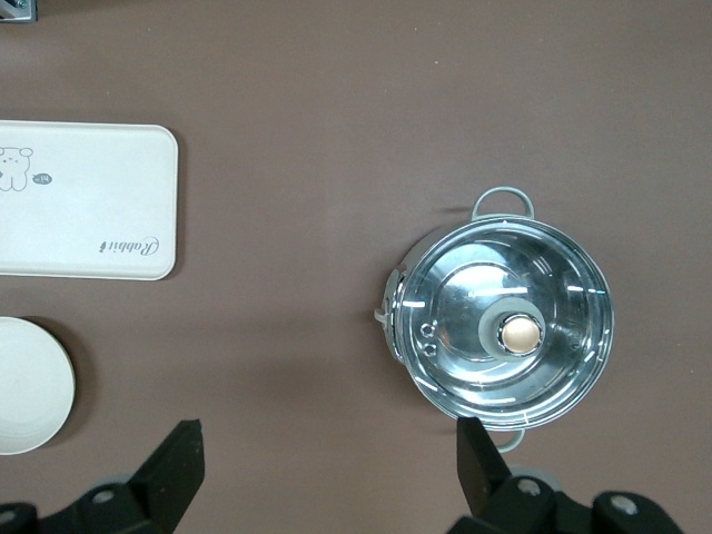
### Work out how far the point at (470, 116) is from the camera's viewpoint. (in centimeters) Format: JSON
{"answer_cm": 60.0}

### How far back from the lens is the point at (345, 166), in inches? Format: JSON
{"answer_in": 23.9}

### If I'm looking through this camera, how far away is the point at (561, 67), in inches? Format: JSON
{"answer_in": 23.4}

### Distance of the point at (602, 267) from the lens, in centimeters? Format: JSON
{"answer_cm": 60.6}

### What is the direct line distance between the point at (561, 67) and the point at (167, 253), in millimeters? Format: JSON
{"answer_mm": 612}

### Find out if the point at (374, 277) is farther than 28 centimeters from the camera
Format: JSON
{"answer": true}

